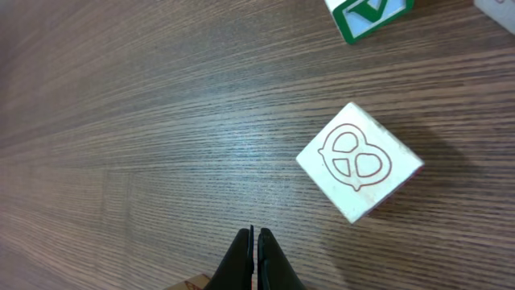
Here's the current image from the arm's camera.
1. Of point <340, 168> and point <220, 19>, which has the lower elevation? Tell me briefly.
Point <220, 19> is lower.
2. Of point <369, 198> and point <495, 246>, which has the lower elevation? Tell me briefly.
It's point <495, 246>.
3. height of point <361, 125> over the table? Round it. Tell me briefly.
Its height is 3cm.
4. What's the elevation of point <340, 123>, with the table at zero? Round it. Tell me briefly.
It's 3cm up.
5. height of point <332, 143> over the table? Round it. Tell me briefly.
It's 3cm up.
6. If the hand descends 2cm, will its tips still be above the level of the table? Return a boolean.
true
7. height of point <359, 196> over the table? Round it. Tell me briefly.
Its height is 3cm.
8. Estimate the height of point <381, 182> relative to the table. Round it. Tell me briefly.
Its height is 3cm.
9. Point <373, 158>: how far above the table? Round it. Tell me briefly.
Its height is 3cm.
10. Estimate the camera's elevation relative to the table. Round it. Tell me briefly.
The camera is at 12cm.
